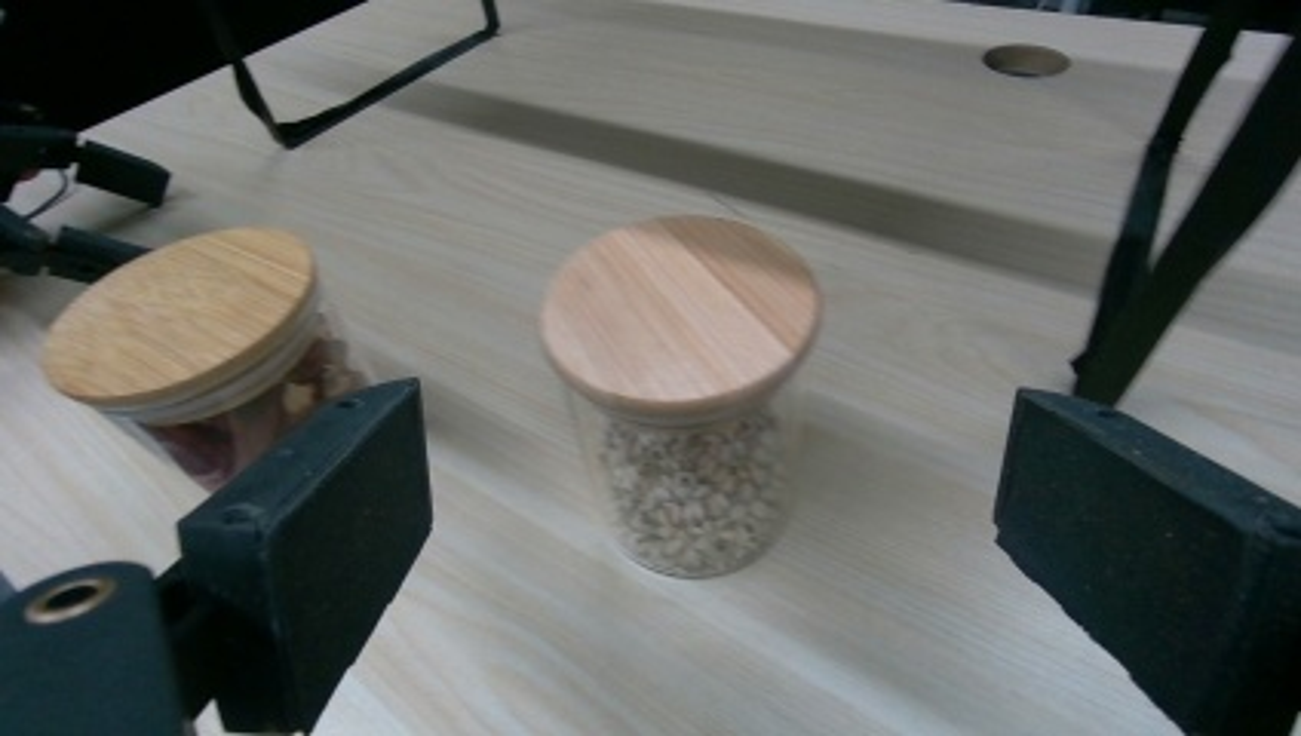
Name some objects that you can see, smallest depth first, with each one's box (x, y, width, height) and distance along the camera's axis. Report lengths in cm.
glass jar with wooden lid: [540, 215, 282, 362]; 14.8 cm
glass jar with wooden lid: [43, 227, 325, 264]; 16.1 cm

